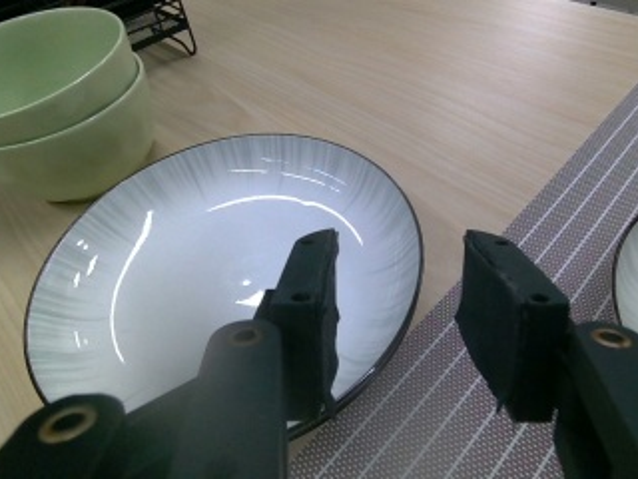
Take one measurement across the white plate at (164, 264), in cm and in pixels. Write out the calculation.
True size ≈ 17.7 cm
Edge pixels: (38, 277), (421, 266)
Size in pixels = √((421 − 38)² + (277 − 266)²) = 383 px
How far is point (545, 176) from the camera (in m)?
0.278
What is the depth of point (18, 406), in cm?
20.2
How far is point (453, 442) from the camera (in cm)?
17.8
